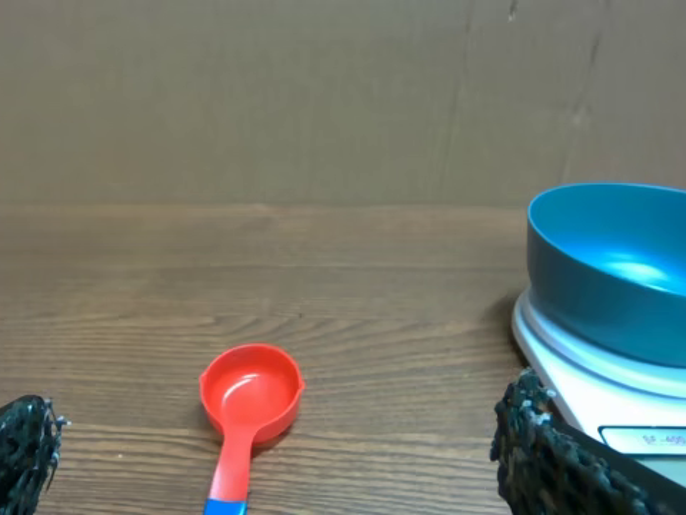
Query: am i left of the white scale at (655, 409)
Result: yes
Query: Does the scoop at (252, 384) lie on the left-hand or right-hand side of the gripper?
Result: left
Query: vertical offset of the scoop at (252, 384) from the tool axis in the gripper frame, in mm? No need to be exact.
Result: down by 143
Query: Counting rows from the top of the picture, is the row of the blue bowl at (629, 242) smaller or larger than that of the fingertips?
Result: smaller
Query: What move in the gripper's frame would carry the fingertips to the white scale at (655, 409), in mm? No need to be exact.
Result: right by 225, down by 130, forward by 137
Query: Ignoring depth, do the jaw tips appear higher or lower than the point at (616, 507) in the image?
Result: higher
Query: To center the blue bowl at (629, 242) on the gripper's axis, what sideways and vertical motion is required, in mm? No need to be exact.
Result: right by 283, down by 81
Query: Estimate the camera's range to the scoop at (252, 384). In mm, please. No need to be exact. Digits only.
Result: 316
